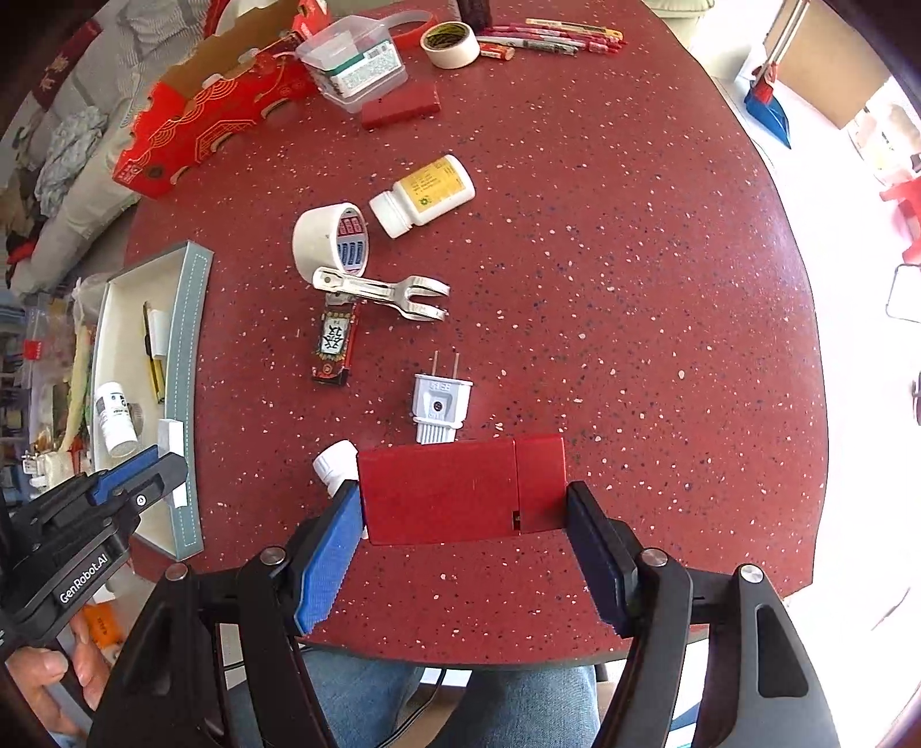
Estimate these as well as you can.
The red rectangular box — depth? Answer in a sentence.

Looking through the camera, the red rectangular box is about 10.7 cm away.

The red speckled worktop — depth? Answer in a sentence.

The camera sees the red speckled worktop at a depth of 20.4 cm.

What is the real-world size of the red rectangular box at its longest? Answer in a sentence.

The maximum extent of the red rectangular box is roughly 6.6 cm.

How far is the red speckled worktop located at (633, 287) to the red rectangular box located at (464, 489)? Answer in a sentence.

Between the red speckled worktop and the red rectangular box, the distance is 17.5 cm.

